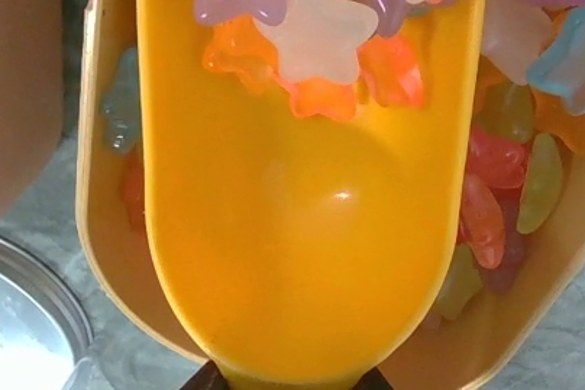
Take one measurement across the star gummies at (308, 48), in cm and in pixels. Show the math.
Physical size ≈ 1.8 cm
Endpoints: (284, 79), (346, 0)
Size in pixels = √((346 - 284)² + (79 - 0)²) = 100 px
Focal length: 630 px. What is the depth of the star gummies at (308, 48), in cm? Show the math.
Distance from the camera = focal length · physical size / size in pixels = 630 · 1.8 / 100 = 11.3 cm
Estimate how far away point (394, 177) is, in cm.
12.1
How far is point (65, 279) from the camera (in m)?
0.217
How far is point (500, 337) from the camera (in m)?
0.144
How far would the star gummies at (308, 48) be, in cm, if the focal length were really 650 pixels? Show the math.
Distance from the camera = focal length · physical size / size in pixels = 650 · 1.8 / 100 = 11.7 cm
